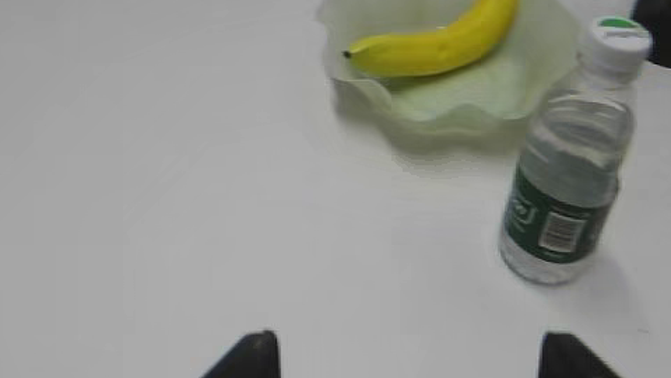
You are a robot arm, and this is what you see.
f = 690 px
### Work out whether the bottle or the banana is the more distant one.
The banana.

### gripper aperture needed for the bottle? Roughly is fine. Don't use digits.
Five centimetres.

